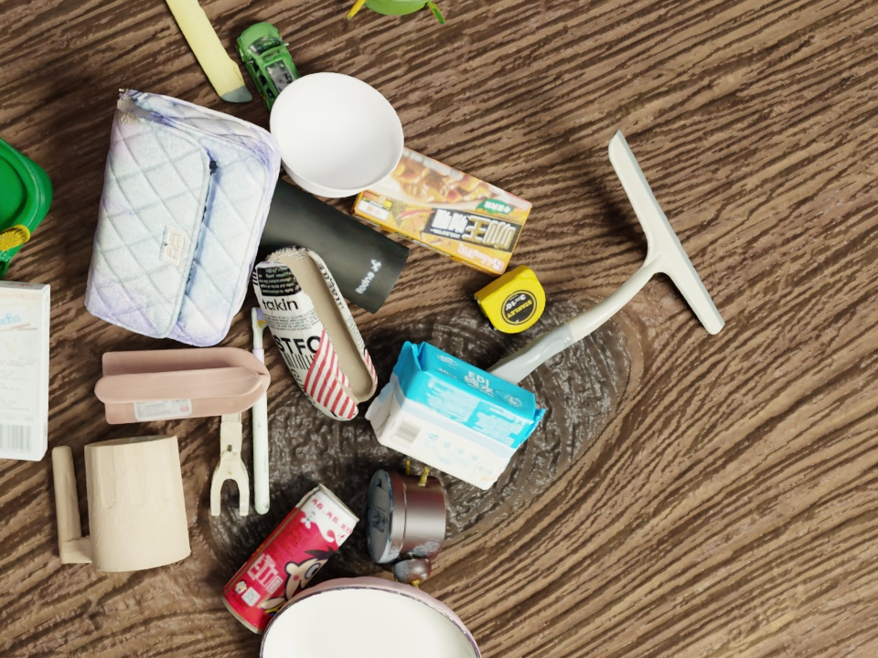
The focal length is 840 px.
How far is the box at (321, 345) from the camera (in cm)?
74.4
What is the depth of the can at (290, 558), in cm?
75.0
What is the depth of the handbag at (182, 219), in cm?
69.1
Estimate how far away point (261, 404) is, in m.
0.757
